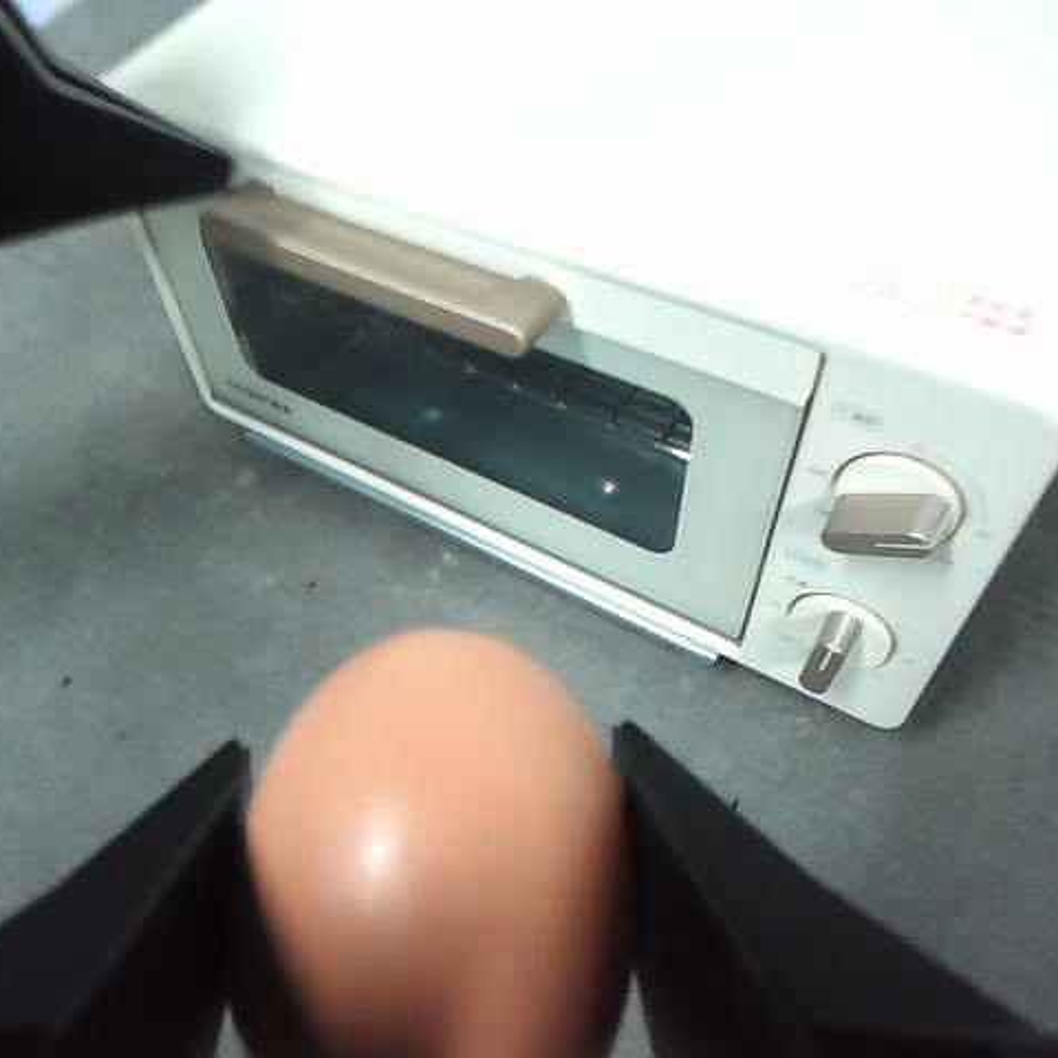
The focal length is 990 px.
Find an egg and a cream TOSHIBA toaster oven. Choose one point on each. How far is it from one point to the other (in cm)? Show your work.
Egg: at (439, 838), depth ≈ 9.0 cm
Cream TOSHIBA toaster oven: at (704, 307), depth ≈ 29.0 cm
Difference in the image plane ≈ 12.2 cm
Depth difference = 29.0 - 9.0 = 20.0 cm
Distance = √(difference in the image plane² + depth difference²) = √(12.2² + 20.0²) = 23.4 cm
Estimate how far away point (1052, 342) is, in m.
0.262
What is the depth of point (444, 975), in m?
0.088
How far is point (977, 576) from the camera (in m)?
0.303
